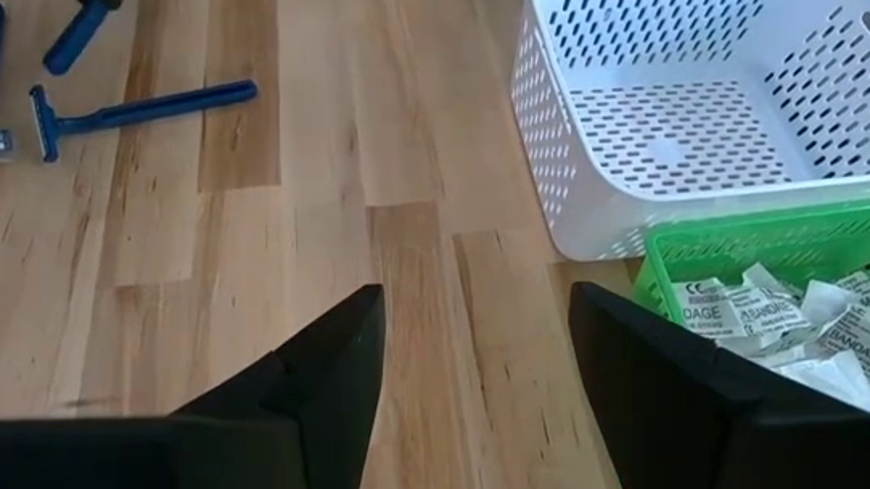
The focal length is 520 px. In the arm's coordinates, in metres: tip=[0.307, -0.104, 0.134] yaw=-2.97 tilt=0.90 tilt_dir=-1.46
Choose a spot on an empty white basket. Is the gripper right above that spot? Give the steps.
Empty white basket: at (714, 100)
Spot straight below the gripper: (435, 420)
Error right in the picture ~ 0.182 m
Error up in the picture ~ 0.196 m
Picture right, in the arm's axes = (cos(yaw), sin(yaw)) = (cos(-2.97), sin(-2.97)) = (-0.985, -0.171)
Picture up, in the arm's axes = (-sin(yaw), cos(yaw)) = (0.171, -0.985)
Move = error right * picture right + error up * picture up = 0.182 * (-0.985, -0.171) + 0.196 * (0.171, -0.985) = (-0.146, -0.224) m
Goal = tip + move = (0.307, -0.104) + (-0.146, -0.224) = (0.161, -0.328) m
Length of the move = sqrt((-0.146)**2 + (-0.224)**2) = 0.267 m
Lined up (within 0.02 m)? 0.267 >= 0.02, so no
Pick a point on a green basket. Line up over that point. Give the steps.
Green basket: at (812, 301)
Spot straight below the gripper: (435, 420)
Error right in the picture ~ 0.181 m
Error up in the picture ~ 0.051 m
Picture right, in the arm's axes = (cos(yaw), sin(yaw)) = (cos(-2.97), sin(-2.97)) = (-0.985, -0.171)
Picture up, in the arm's axes = (-sin(yaw), cos(yaw)) = (0.171, -0.985)
Move = error right * picture right + error up * picture up = 0.181 * (-0.985, -0.171) + 0.051 * (0.171, -0.985) = (-0.170, -0.081) m
Goal = tip + move = (0.307, -0.104) + (-0.170, -0.081) = (0.137, -0.185) m
Length of the move = sqrt((-0.170)**2 + (-0.081)**2) = 0.188 m
Lined up already (within 0.02 m)? 0.188 >= 0.02, so no
